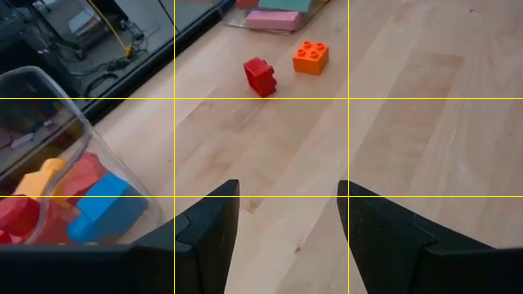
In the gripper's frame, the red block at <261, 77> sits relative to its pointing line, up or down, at 1.3 inches up.
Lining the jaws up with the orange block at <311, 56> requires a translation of 1.7 inches right and 2.1 inches up.
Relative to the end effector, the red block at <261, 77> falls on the left.
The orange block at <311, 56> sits 11.6 inches from the camera.
